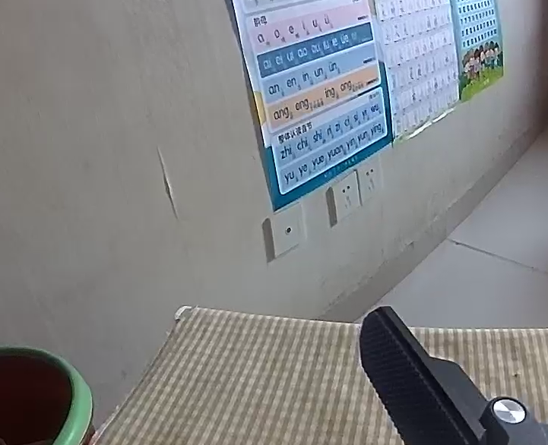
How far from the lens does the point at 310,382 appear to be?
1.427 ft

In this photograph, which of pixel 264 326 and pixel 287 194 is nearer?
pixel 264 326

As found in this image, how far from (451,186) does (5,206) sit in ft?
4.02

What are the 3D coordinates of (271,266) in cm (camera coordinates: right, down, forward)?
(-0.3, 8.7, 92.1)

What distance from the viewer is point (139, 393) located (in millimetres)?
442

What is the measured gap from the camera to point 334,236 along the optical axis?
1.03 metres

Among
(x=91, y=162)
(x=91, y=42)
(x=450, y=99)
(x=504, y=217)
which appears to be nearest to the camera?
(x=91, y=42)

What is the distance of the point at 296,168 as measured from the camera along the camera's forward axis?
892 millimetres

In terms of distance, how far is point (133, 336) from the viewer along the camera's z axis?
74.7cm

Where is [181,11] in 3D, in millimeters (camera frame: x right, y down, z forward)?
(-131, -318, 646)

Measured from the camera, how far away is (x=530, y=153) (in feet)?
5.90

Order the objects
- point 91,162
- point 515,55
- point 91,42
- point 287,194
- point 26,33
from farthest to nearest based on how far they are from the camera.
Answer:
point 515,55 → point 287,194 → point 91,162 → point 91,42 → point 26,33

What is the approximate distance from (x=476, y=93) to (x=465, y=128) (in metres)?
0.13

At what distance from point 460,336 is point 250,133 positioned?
0.50 metres

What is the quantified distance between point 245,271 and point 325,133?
31.5cm

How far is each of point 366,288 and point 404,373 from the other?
1102mm

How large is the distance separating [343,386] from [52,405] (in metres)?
0.35

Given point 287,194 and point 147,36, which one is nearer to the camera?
point 147,36

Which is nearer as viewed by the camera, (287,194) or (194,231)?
(194,231)

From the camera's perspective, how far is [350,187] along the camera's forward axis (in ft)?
3.35

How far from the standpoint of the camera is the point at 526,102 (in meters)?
1.75

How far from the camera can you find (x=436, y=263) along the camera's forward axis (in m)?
1.31

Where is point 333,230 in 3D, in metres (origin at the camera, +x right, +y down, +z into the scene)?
(0.130, 0.018, 1.018)
